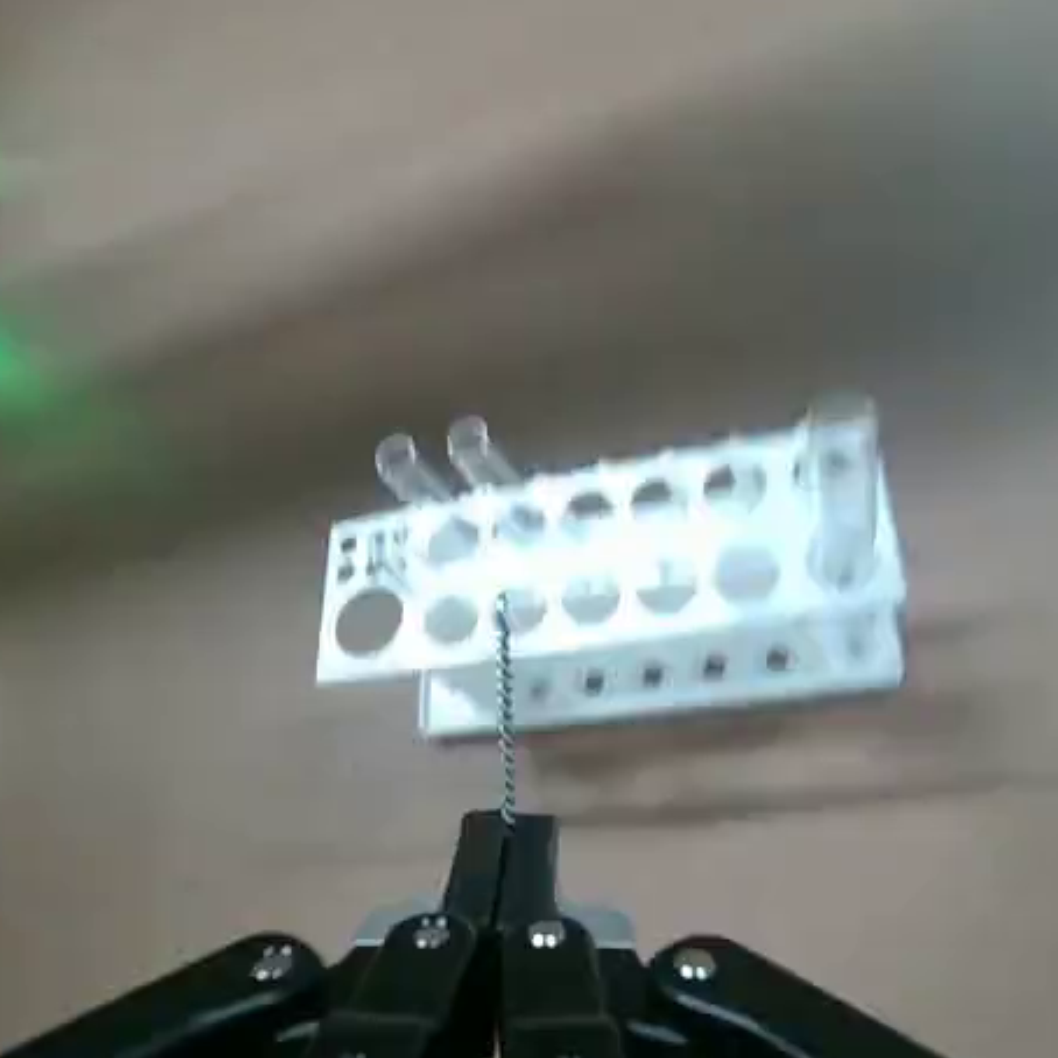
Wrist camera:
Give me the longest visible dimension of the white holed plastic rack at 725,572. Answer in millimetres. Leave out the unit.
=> 221
